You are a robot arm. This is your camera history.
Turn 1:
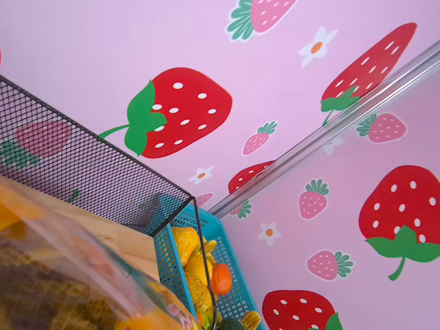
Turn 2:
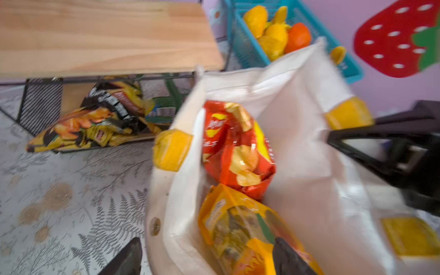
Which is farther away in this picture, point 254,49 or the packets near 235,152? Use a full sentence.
Out of point 254,49 and the packets near 235,152, the one further from the camera is point 254,49.
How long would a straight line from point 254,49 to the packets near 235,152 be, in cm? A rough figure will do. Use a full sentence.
Point 254,49 and the packets near 235,152 sit about 28 centimetres from each other.
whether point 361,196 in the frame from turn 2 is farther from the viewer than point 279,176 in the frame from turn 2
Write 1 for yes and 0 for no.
0
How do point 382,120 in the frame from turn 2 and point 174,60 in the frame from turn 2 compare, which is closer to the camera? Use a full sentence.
Comparing point 382,120 in the frame from turn 2 and point 174,60 in the frame from turn 2, the smaller distance from the camera belongs to point 382,120 in the frame from turn 2.
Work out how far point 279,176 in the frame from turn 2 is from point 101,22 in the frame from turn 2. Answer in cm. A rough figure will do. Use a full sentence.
The actual distance between point 279,176 in the frame from turn 2 and point 101,22 in the frame from turn 2 is close to 35 centimetres.
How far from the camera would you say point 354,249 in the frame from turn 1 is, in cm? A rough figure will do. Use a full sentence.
Point 354,249 in the frame from turn 1 appears at a camera distance of 66 centimetres.
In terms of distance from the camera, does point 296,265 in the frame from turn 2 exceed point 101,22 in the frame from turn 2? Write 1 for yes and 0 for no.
0
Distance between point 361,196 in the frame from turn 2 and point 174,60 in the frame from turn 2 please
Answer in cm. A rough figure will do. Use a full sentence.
The direct distance between point 361,196 in the frame from turn 2 and point 174,60 in the frame from turn 2 works out to 29 centimetres.
